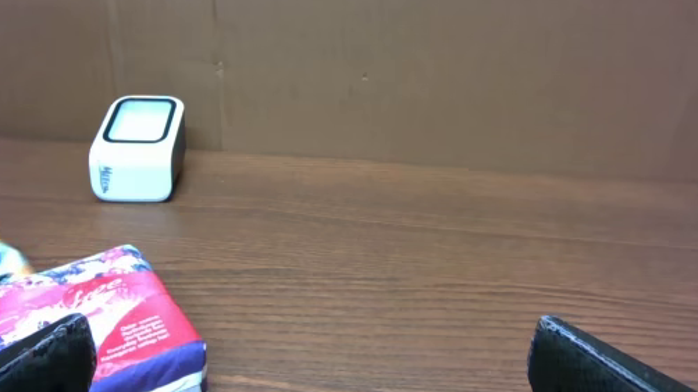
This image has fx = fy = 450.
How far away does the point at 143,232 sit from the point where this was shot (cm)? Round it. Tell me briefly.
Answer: Close to 44 cm.
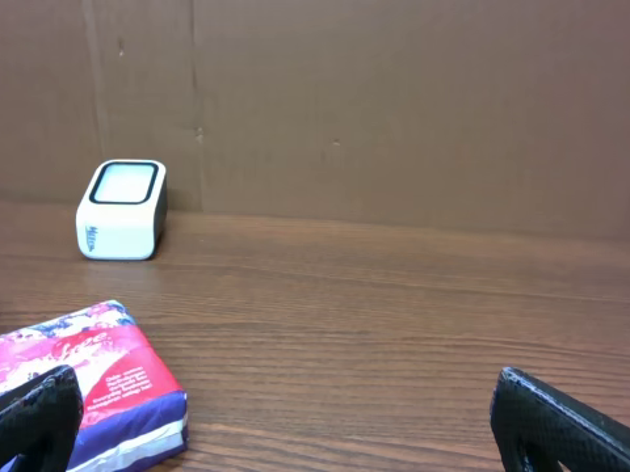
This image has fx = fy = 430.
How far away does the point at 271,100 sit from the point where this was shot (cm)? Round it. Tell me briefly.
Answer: Close to 57 cm.
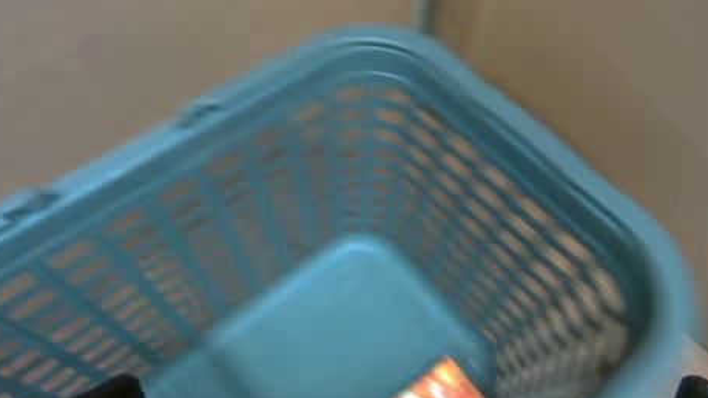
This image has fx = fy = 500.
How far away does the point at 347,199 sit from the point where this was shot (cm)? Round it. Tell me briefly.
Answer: Close to 48 cm.
